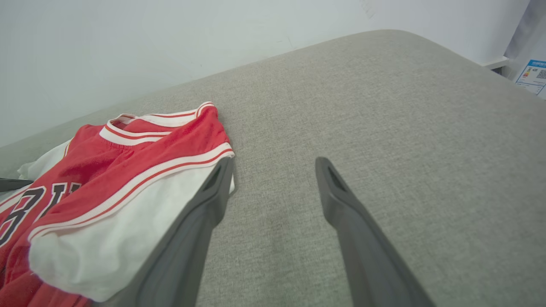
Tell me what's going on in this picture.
A dark gripper is held over a grey surface beside a pale wall, with a crumpled red and white jersey lying on the left.
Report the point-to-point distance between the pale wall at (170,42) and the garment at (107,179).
~0.430m
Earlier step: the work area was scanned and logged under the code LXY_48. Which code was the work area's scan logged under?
The scan was logged under LXY_48.
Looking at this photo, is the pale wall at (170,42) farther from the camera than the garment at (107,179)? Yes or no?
yes
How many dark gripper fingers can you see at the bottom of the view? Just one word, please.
Two
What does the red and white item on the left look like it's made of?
Soft woven or knitted fabric
